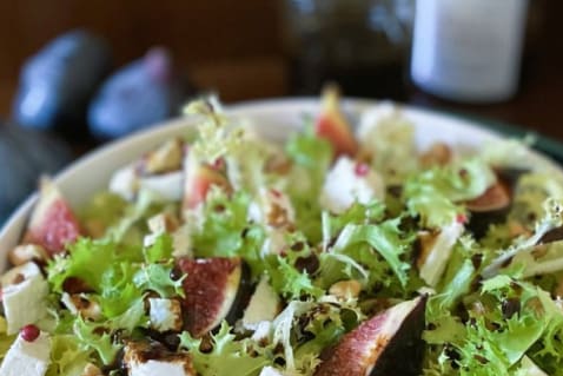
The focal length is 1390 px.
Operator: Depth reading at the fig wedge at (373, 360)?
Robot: 45.9cm.
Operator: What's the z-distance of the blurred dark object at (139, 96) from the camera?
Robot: 66.6cm.
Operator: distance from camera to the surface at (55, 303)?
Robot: 49.5cm.
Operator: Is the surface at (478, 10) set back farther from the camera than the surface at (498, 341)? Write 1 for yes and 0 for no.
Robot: 1
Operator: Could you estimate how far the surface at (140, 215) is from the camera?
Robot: 54.6cm.
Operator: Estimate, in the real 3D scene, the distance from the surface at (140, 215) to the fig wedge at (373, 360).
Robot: 13.7cm.
